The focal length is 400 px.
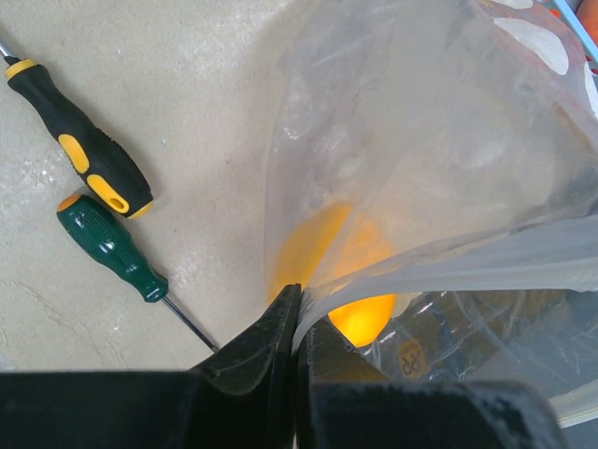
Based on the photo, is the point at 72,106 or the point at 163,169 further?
the point at 163,169

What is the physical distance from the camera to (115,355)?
1.006 feet

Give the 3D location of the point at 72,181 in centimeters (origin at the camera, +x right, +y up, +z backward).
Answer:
(-14.3, 2.8, -26.2)

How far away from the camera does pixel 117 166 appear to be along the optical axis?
9.57 inches

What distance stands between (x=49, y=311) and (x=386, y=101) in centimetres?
26.0

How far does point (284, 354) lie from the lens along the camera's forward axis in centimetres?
8.5

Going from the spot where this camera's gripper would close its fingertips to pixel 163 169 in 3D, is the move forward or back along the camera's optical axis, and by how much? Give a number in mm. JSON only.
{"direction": "forward", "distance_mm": 128}

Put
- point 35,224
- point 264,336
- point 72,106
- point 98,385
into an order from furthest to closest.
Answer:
point 35,224
point 72,106
point 264,336
point 98,385

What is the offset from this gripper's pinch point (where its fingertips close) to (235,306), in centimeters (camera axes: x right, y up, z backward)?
(-5.1, -4.0, -17.6)

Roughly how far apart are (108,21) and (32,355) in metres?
0.228

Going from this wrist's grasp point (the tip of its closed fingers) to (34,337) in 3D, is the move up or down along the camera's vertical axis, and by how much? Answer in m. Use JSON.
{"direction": "down", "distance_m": 0.052}

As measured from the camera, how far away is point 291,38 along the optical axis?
27.5cm

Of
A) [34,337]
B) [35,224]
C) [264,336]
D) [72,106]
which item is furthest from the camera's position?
[34,337]

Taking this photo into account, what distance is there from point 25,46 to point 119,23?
5.2 cm

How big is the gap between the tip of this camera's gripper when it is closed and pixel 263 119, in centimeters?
17.1

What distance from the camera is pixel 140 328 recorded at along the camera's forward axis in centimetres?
30.6

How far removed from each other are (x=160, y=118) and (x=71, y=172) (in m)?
0.065

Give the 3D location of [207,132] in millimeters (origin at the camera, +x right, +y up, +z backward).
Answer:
(-61, 62, -278)

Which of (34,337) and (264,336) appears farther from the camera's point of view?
(34,337)

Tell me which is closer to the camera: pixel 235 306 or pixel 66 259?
pixel 66 259

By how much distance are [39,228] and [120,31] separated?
13.3 cm

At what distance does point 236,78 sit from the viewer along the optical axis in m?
0.272

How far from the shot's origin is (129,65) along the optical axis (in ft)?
0.829

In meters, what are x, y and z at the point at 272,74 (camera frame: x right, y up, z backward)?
(-0.018, 0.103, -0.278)

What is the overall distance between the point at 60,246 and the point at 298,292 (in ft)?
0.692

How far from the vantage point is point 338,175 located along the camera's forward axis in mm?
204

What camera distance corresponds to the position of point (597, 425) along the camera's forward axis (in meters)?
0.535
